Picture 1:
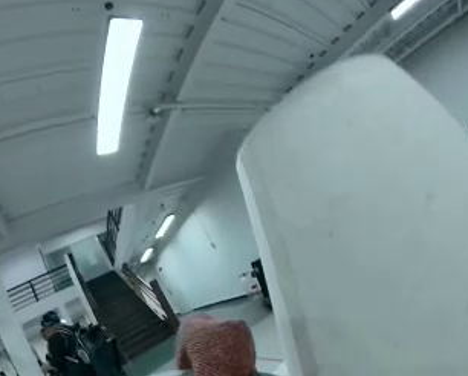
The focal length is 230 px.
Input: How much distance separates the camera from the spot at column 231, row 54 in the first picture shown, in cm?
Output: 244 centimetres
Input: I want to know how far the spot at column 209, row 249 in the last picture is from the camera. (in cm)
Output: 458 centimetres
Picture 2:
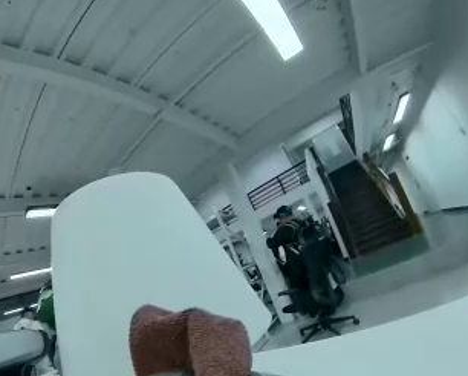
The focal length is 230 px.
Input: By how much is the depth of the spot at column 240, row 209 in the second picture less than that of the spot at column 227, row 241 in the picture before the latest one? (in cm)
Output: 59 centimetres
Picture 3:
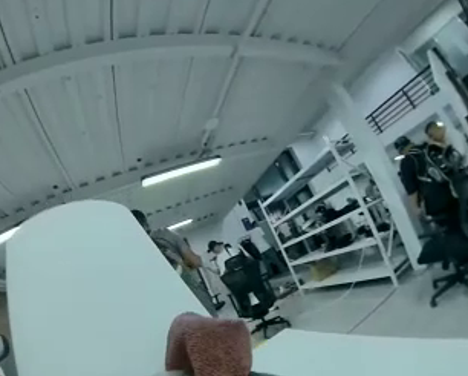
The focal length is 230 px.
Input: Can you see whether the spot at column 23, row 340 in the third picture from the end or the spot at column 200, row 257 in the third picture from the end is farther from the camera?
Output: the spot at column 200, row 257 in the third picture from the end
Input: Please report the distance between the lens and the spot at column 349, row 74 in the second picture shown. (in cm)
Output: 299 centimetres
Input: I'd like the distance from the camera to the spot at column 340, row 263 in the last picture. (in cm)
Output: 379 centimetres
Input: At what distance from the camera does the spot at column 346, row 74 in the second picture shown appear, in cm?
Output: 301 centimetres
